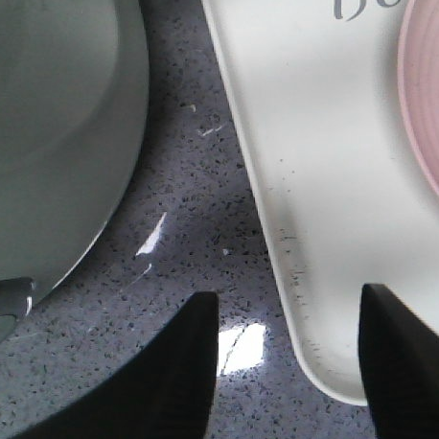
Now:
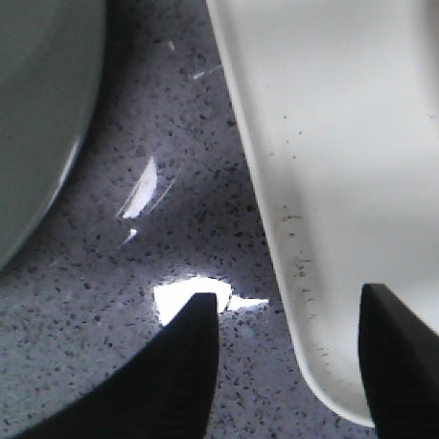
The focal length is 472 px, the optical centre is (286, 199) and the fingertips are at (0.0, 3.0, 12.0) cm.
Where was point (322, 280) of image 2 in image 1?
[313, 288]
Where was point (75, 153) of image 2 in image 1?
[124, 188]
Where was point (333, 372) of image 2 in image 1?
[323, 363]
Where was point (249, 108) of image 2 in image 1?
[254, 154]
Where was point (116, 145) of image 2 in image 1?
[150, 184]
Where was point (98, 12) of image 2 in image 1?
[143, 86]
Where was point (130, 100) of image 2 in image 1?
[161, 149]
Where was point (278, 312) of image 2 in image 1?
[278, 316]
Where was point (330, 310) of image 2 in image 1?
[319, 312]
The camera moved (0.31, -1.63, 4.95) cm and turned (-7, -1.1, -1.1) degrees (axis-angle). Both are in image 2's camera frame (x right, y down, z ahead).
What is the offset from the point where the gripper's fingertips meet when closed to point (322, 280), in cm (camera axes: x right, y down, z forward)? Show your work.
Match in image 1: (313, 288)
Lens distortion: small
Without the rotation = (313, 288) rotated by (7, 1.1, 1.1) degrees = (320, 230)
Parallax in y = 230 − 280 = -50 px
Pixels from centre = 230 − 199 = 31 px
Depth = (focal length × move down − pixels from centre × move ahead) ÷ parallax = (472 × (-1.63) − 31 × 4.95) ÷ (-50) = (-769.36 − 153.45) ÷ (-50) = -922.81 ÷ (-50) = 18.5 cm
Right of the camera = (x − centre x) × depth ÷ focal length = (322 − 286) × 18.5 ÷ 472 = 1.4 cm
Down from the camera = (y − centre y) × depth ÷ focal length = (280 − 199) × 18.5 ÷ 472 = 3.2 cm
Offset = (right, down, depth) − fingertips = (1.4, 3.2, 18.5) − (0.0, 3.0, 12.0) = (1.4, 0.2, 6.5) cm
Is that point where the fingertips would close? no
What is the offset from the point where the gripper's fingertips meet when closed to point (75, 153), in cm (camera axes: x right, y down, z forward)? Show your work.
Match in image 1: (124, 188)
Lens distortion: small
Without the rotation = (124, 188) rotated by (7, 1.1, 1.1) degrees = (133, 127)
Parallax in x = 133 − 75 = 58 px
Pixels from centre = 133 − 286 = -153 px
Depth = (focal length × move right − pixels from centre × move ahead) ÷ parallax = (472 × 0.31 − (-153) × 4.95) ÷ 58 = (146.32 − (-757.35)) ÷ 58 = 903.67 ÷ 58 = 15.6 cm
Right of the camera = (x − centre x) × depth ÷ focal length = (75 − 286) × 15.6 ÷ 472 = -7.0 cm
Down from the camera = (y − centre y) × depth ÷ focal length = (153 − 199) × 15.6 ÷ 472 = -1.5 cm
Offset = (right, down, depth) − fingertips = (-7.0, -1.5, 15.6) − (0.0, 3.0, 12.0) = (-7.0, -4.5, 3.6) cm
Is that point where the fingertips would close? no
